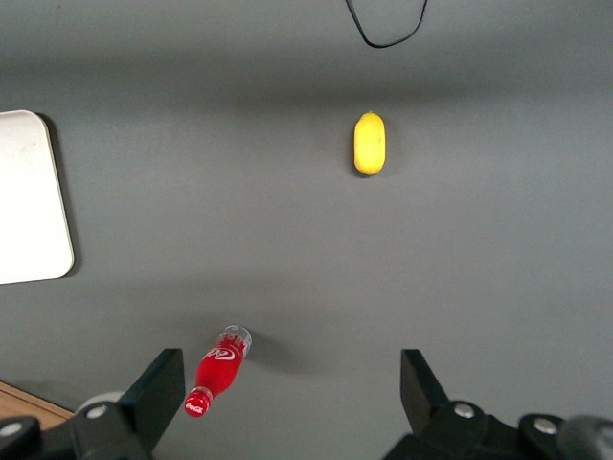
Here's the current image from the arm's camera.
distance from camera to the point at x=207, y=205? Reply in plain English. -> About 58.0 centimetres.
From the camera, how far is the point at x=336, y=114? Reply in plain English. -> Roughly 55.6 centimetres.
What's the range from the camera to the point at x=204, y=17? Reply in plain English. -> Approximately 54.1 centimetres.
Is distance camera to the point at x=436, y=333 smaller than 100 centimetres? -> yes
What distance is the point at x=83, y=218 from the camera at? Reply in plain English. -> It's about 59.0 centimetres away.
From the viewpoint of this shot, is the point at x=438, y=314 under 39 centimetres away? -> no
